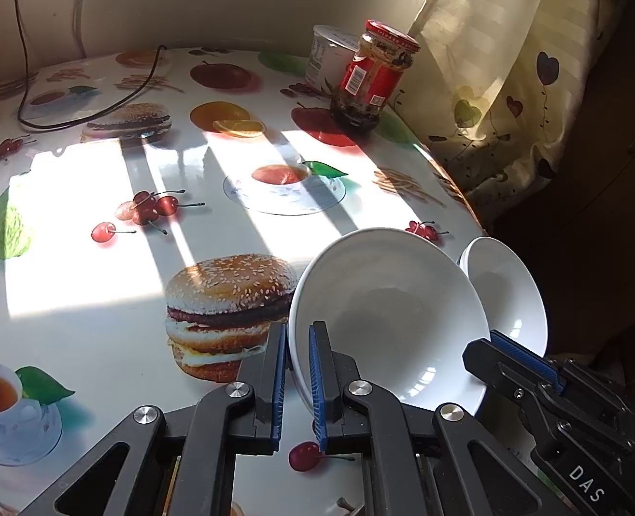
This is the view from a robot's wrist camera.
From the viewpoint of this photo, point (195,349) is 0.156 m away.
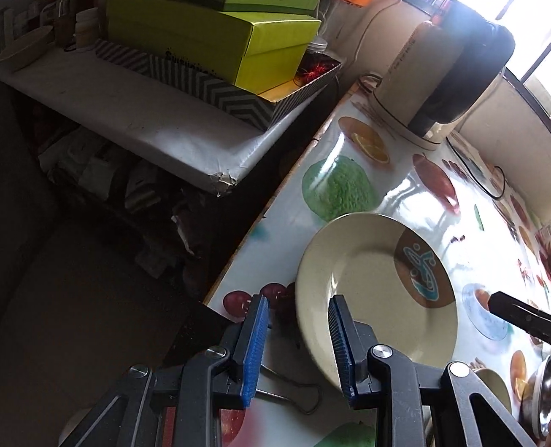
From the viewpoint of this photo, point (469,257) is 0.245 m away.
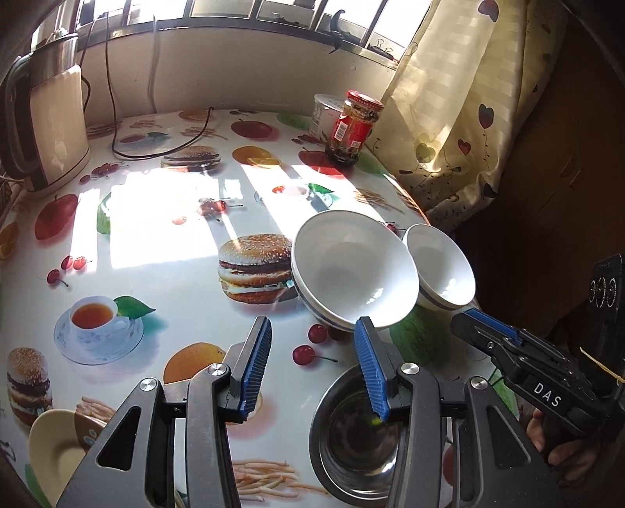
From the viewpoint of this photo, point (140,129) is 0.319 m away.
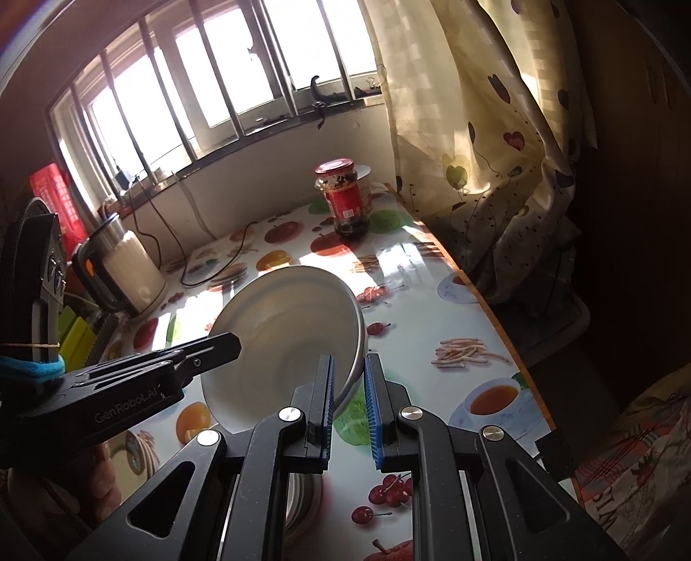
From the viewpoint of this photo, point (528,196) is 0.428 m away.
